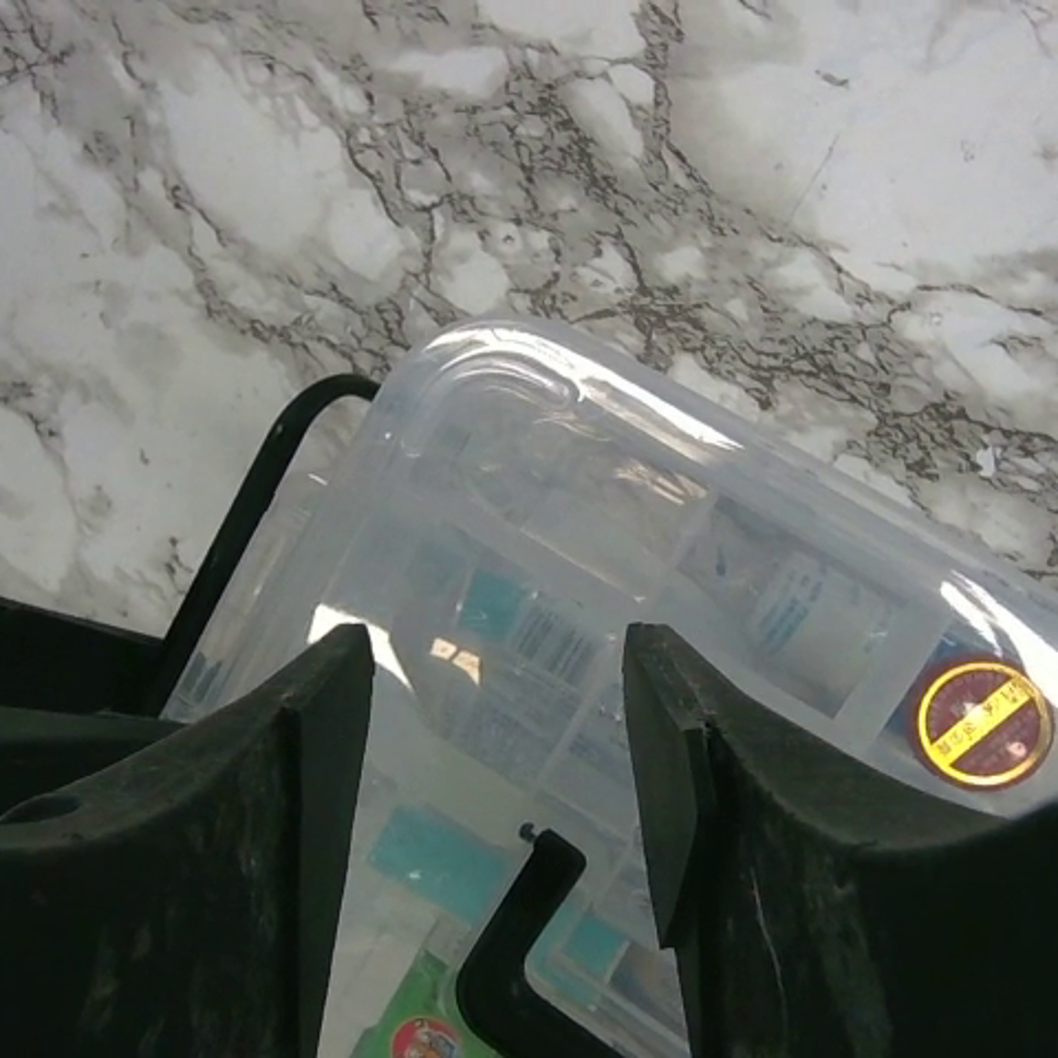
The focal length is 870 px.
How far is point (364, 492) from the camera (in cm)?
16.2
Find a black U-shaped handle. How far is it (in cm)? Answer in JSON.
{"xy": [501, 1008], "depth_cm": 16.0}
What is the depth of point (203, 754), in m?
0.09
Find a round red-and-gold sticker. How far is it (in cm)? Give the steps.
Position in the image: (981, 715)
Opposite edges: (983, 660), (983, 787)
Size in pixels = 787 - 660 = 127 px
Actual size ≈ 2.2 cm
Distance from the camera = focal length * actual size / size in pixels = 870 * 2.2 / 127 = 15.1 cm
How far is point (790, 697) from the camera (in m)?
0.15
